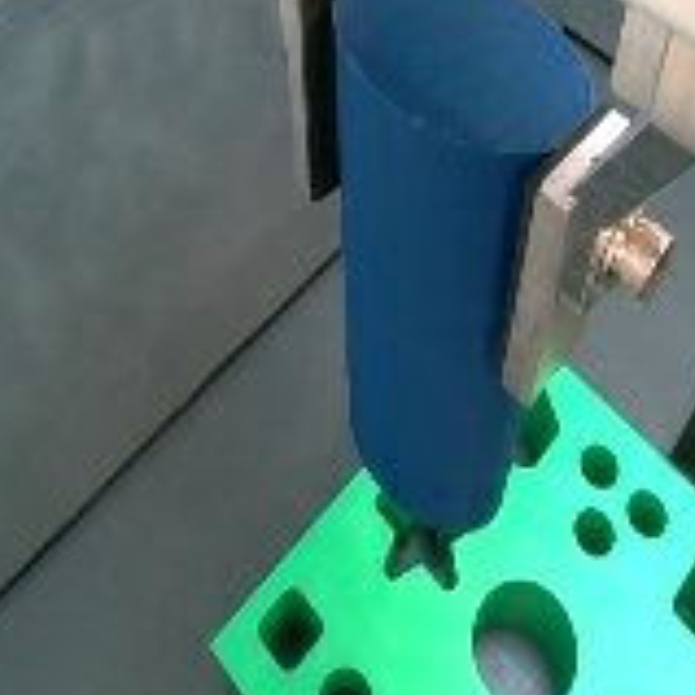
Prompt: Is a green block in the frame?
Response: yes

